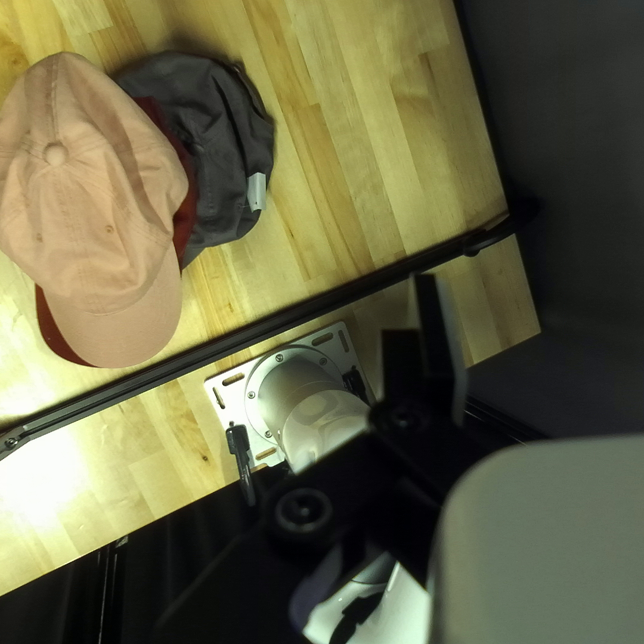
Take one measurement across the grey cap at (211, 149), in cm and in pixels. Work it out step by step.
Real span ≈ 18.6 cm
Edges: (175, 52), (243, 235)
Span in pixels = sqrt((243 - 175)^2 + (235 - 52)^2) = 195 px
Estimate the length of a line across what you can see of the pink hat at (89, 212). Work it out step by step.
Real span ≈ 16.6 cm
Edges: (17, 264), (175, 152)
Span in pixels = sqrt((175 - 17)^2 + (264 - 152)^2) = 194 px
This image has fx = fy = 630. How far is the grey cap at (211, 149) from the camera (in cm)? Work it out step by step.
Distance = focal length * real span / span in pixels = 630 * 18.6 / 195 = 60.1 cm
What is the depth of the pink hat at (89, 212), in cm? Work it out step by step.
Distance = focal length * real span / span in pixels = 630 * 16.6 / 194 = 53.9 cm
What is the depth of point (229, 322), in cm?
71.8
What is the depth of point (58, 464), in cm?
69.2
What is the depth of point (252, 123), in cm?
64.7
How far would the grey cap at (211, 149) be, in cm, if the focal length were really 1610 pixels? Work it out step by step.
Distance = focal length * real span / span in pixels = 1610 * 18.6 / 195 = 153.6 cm
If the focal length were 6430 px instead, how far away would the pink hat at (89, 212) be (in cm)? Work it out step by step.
Distance = focal length * real span / span in pixels = 6430 * 16.6 / 194 = 550.2 cm
